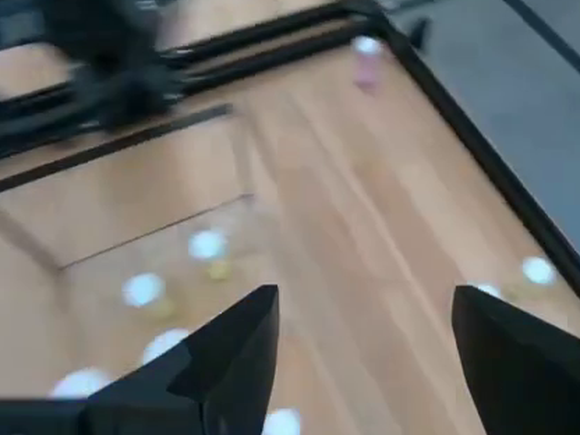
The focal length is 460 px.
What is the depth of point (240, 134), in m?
0.578
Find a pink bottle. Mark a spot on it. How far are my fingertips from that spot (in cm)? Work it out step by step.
Where the fingertips would meet: pixel (364, 306), depth ≈ 10.9 cm
Pink bottle: pixel (367, 46), depth ≈ 56.9 cm
Ahead = object depth − fingertip depth = 56.9 − 10.9 = 46.0 cm
Right of the fingertips ≈ 4.9 cm
Down from the fingertips ≈ -24.8 cm
Total distance = √(ahead² + right² + down²) = √(46.0² + 4.9² + (-24.8)²) = 52.5 cm
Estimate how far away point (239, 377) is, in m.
0.079
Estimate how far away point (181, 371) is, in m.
0.065
